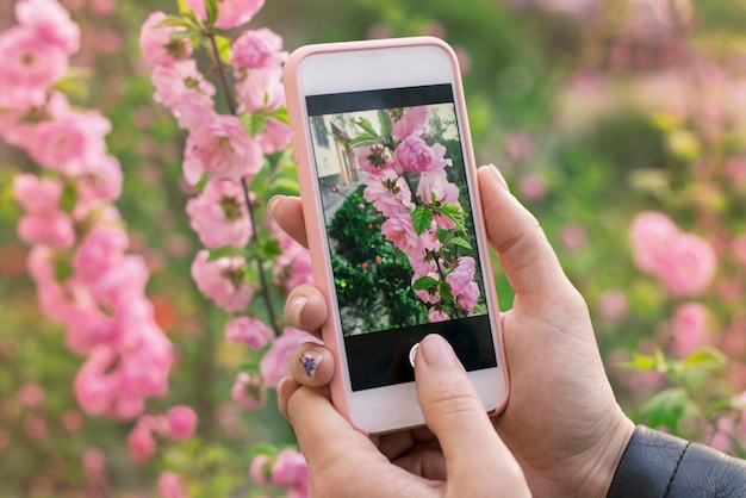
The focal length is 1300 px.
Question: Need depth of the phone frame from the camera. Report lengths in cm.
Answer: 47.1 centimeters

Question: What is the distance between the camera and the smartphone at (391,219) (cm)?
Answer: 46.6 centimeters

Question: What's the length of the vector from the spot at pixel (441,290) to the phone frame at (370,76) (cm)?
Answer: 8.1 centimeters

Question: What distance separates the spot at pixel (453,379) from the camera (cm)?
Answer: 44.2 centimeters

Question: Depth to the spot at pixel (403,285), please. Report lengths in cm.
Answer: 46.7 centimeters

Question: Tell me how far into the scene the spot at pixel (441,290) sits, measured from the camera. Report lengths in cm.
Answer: 47.2 centimeters

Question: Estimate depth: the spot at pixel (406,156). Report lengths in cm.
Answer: 47.0 centimeters

